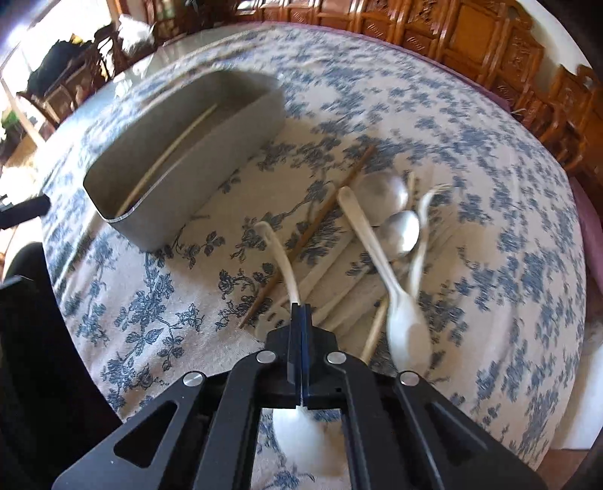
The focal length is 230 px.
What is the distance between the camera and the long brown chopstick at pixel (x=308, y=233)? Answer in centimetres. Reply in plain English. In camera coordinates, the long brown chopstick at pixel (x=308, y=233) has a depth of 17.4 cm.
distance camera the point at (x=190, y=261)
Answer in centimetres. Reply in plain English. Measured from the camera, the point at (x=190, y=261) is 16.8 cm away.
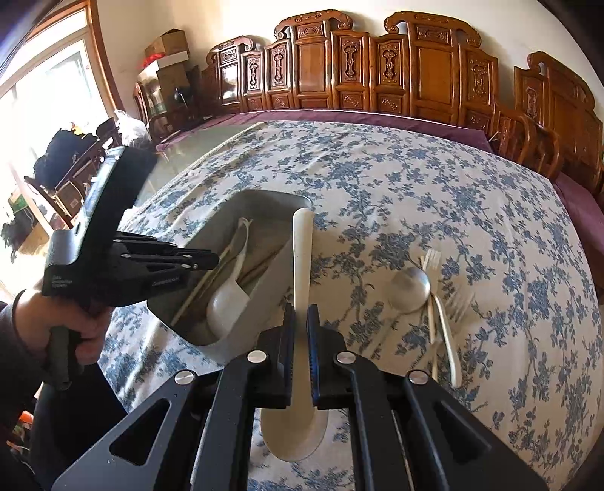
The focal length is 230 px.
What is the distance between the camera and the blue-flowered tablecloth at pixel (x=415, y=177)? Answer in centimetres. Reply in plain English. In camera coordinates, the blue-flowered tablecloth at pixel (x=415, y=177) has a depth of 37.4 cm.
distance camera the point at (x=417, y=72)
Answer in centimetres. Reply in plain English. Measured from the camera, the point at (x=417, y=72) is 79.5 cm away.
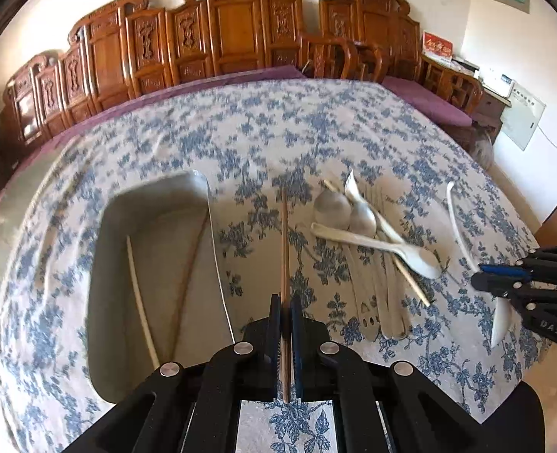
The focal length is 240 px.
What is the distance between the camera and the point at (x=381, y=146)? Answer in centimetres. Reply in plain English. In camera coordinates, the point at (x=381, y=146) has a depth of 36.6 cm.
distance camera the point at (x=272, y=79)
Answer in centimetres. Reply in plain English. Measured from the camera, the point at (x=272, y=79) is 91.9 cm away.
